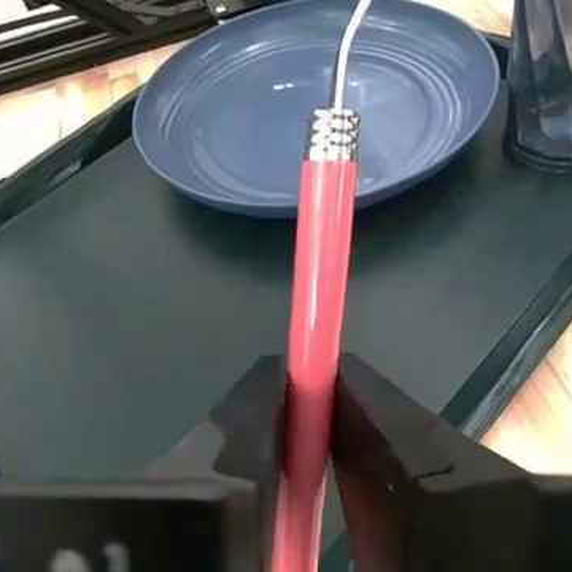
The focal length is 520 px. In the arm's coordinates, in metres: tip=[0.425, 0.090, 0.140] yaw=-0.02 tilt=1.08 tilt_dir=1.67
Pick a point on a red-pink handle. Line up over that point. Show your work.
Red-pink handle: pixel (321, 231)
Spot straight below the gripper: (302, 376)
Gap right in the picture ≈ 0.009 m
Gap up in the picture ≈ 0.009 m
Picture right, in the arm's axes = (cos(yaw), sin(yaw)) = (cos(-0.02), sin(-0.02)) = (1.000, -0.020)
Picture up, in the arm's axes = (-sin(yaw), cos(yaw)) = (0.020, 1.000)
Move = gap right * picture right + gap up * picture up = 0.009 * (1.000, -0.020) + 0.009 * (0.020, 1.000) = (0.009, 0.009) m
Target = tip + move = (0.425, 0.090) + (0.009, 0.009) = (0.434, 0.099) m
Distance to move = sqrt(0.009^2 + 0.009^2) = 0.013 m
Lined up to begin with (within 0.02 m)? 0.013 < 0.02, so yes
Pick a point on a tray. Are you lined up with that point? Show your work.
Tray: pixel (75, 312)
Spot straight below the gripper: (302, 376)
Gap right in the picture ≈ -0.152 m
Gap up in the picture ≈ 0.139 m
Picture right, in the arm's axes = (cos(yaw), sin(yaw)) = (cos(-0.02), sin(-0.02)) = (1.000, -0.020)
Picture up, in the arm's axes = (-sin(yaw), cos(yaw)) = (0.020, 1.000)
Move = gap right * picture right + gap up * picture up = -0.152 * (1.000, -0.020) + 0.139 * (0.020, 1.000) = (-0.149, 0.142) m
Target = tip + move = (0.425, 0.090) + (-0.149, 0.142) = (0.276, 0.232) m
Distance to move = sqrt((-0.149)^2 + 0.142^2) = 0.206 m
Lined up (within 0.02 m)? 0.206 >= 0.02, so no
